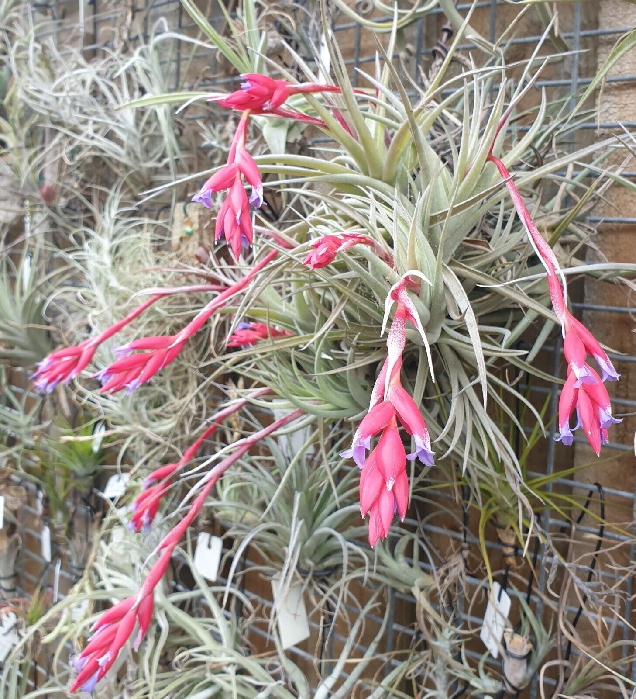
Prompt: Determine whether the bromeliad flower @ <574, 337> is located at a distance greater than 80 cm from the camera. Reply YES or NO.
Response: NO.

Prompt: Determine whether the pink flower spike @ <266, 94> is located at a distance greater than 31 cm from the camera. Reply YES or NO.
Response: YES.

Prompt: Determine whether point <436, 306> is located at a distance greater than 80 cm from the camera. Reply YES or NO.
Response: NO.

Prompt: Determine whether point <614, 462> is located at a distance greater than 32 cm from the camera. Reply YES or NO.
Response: YES.

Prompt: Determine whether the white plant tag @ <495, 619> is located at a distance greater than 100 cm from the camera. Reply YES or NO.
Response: NO.

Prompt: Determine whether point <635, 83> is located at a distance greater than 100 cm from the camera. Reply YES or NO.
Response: NO.

